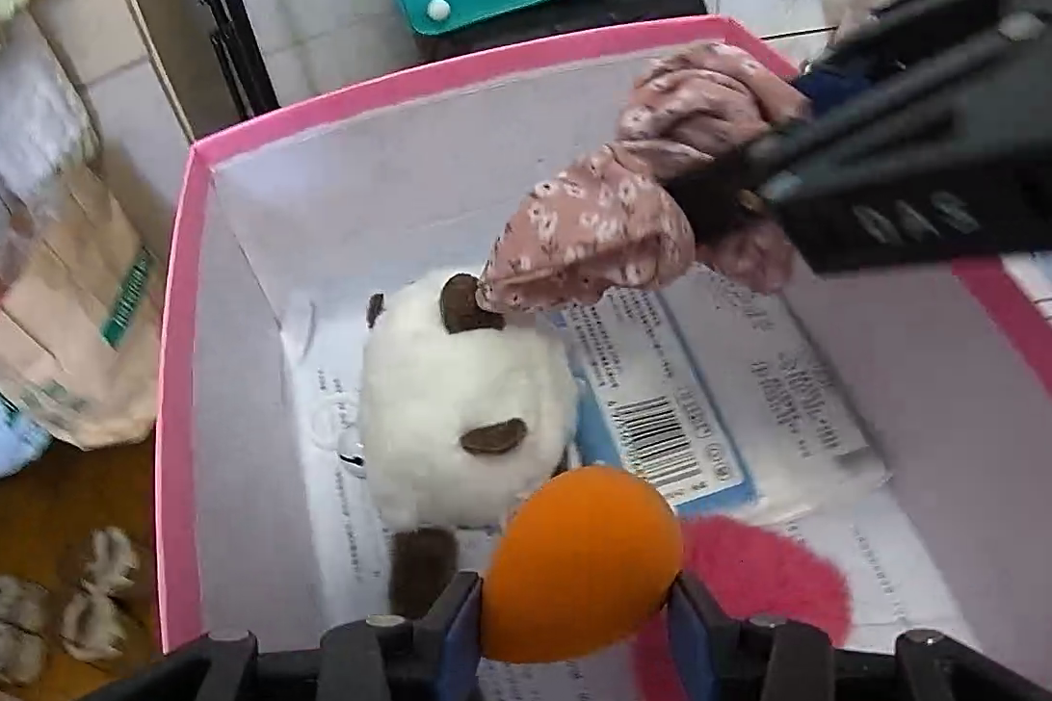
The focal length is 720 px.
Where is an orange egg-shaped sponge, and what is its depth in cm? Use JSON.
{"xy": [585, 565], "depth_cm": 14.2}
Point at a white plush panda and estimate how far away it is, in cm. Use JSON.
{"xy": [467, 400], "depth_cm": 19.8}
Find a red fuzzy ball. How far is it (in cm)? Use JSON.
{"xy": [750, 569], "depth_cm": 18.9}
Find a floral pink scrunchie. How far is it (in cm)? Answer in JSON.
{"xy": [601, 226], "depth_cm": 16.3}
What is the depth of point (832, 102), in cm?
15.5
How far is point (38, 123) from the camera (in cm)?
74.9
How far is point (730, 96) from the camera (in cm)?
15.2
